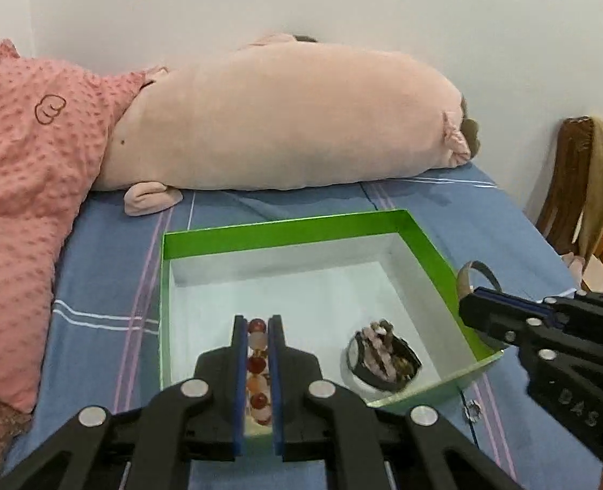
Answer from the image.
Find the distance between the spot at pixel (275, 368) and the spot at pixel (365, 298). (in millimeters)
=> 286 millimeters.
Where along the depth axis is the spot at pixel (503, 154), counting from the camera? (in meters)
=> 0.856 meters.
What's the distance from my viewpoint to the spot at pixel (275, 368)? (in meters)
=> 0.089 meters.
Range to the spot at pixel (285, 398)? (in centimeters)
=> 8.0 centimeters.
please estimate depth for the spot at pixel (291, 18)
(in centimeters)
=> 53.9 centimeters.
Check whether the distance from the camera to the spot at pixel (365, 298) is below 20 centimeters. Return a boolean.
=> False
